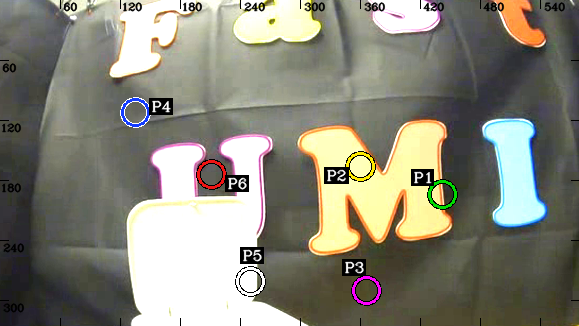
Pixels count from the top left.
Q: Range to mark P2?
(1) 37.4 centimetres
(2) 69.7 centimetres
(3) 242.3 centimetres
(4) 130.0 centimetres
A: (2) 69.7 centimetres
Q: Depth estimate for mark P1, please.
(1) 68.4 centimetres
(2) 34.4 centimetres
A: (1) 68.4 centimetres
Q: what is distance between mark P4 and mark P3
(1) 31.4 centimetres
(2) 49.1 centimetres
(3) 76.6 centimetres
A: (3) 76.6 centimetres
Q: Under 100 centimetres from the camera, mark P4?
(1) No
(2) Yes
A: (2) Yes
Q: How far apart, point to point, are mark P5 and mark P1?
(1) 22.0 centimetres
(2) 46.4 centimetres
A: (2) 46.4 centimetres
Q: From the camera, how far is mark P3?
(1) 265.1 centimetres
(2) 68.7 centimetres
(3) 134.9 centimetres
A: (2) 68.7 centimetres
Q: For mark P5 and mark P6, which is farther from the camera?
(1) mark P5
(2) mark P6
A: (2) mark P6
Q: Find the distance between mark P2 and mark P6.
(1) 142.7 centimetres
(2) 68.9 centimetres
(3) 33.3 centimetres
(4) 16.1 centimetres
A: (3) 33.3 centimetres
